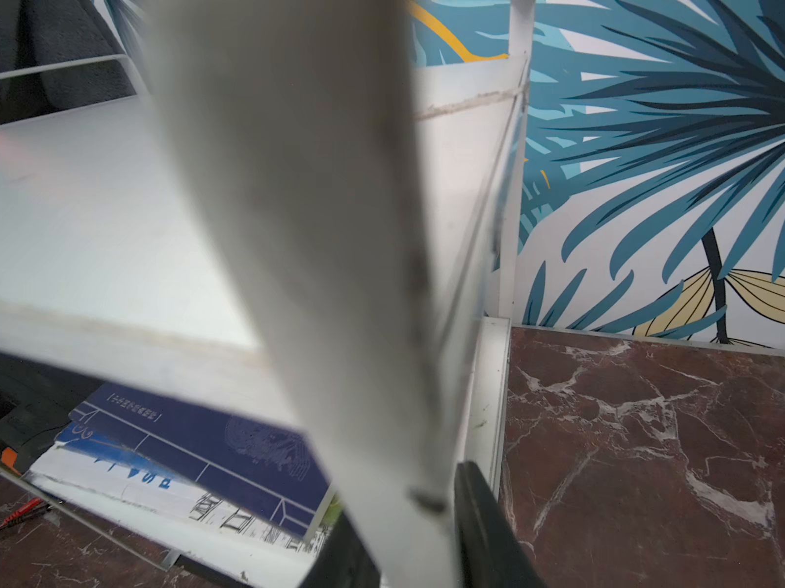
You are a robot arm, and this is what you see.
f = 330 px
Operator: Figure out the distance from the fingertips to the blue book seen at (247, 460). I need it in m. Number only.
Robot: 0.125
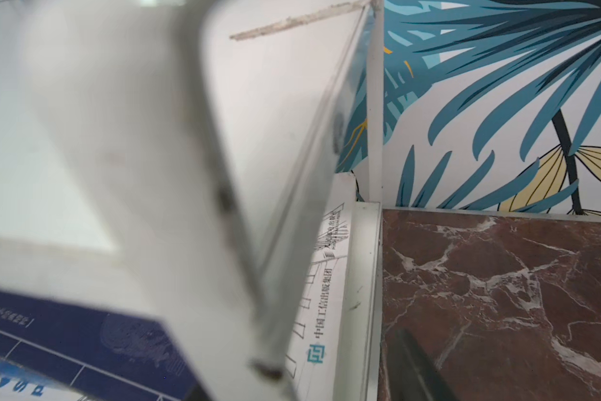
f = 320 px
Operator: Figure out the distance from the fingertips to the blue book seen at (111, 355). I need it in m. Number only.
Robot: 0.144
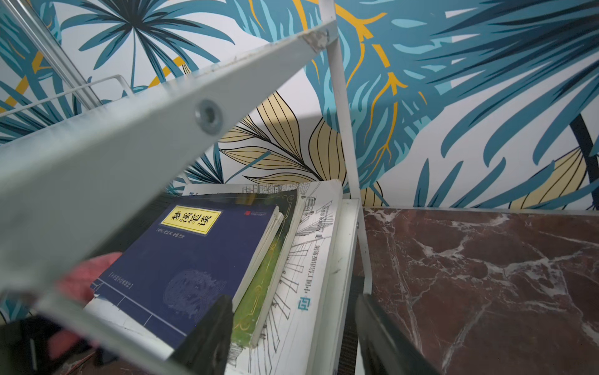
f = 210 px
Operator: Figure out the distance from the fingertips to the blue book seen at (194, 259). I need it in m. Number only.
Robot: 0.155
